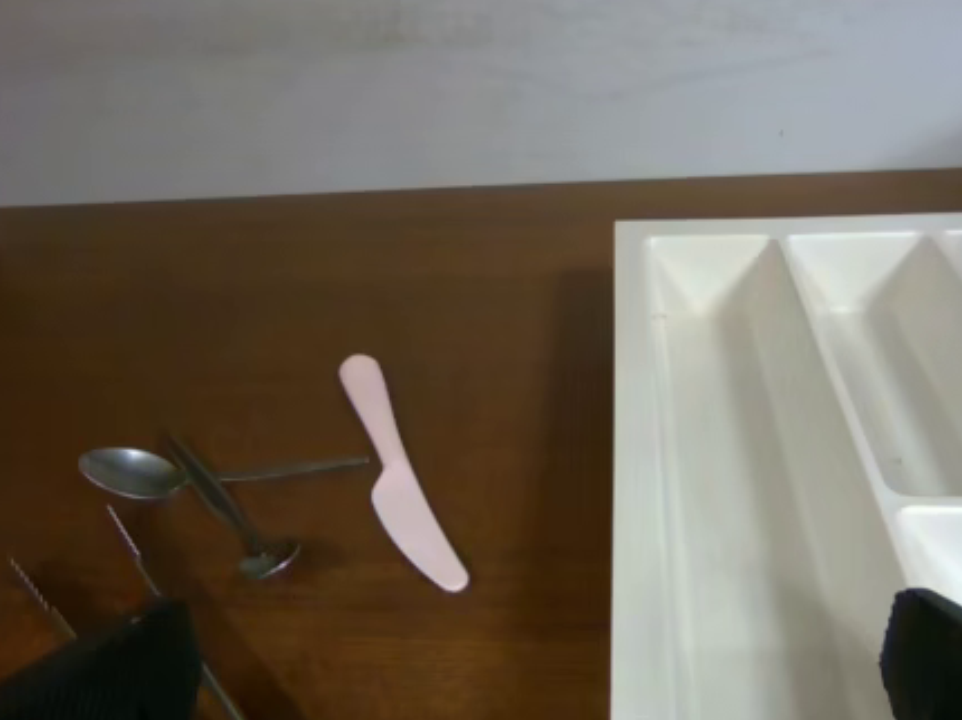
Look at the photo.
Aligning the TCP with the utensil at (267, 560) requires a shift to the left.
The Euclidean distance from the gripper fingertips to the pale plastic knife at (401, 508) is 237 mm.
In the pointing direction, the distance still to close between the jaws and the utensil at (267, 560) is 166 mm.
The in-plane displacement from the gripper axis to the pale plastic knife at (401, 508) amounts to 65 mm left and 123 mm down.
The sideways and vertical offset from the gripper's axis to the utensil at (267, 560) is 117 mm left and 130 mm down.
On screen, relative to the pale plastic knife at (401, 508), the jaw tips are lower.
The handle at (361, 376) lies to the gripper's left.
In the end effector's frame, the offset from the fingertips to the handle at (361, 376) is 103 mm left, 105 mm down and 290 mm forward.
